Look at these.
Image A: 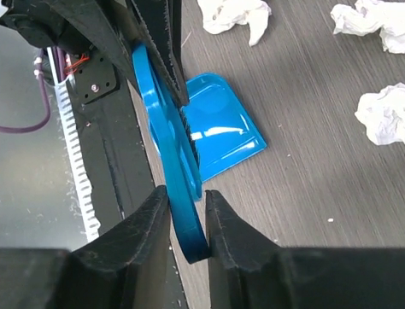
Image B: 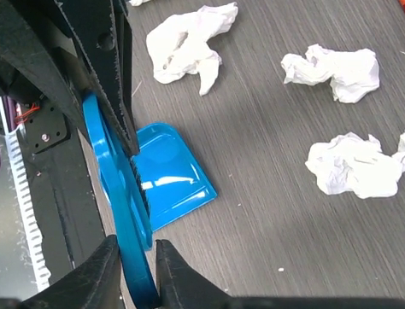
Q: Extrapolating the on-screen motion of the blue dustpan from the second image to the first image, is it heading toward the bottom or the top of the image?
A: The top.
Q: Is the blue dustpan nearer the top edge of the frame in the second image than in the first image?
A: No.
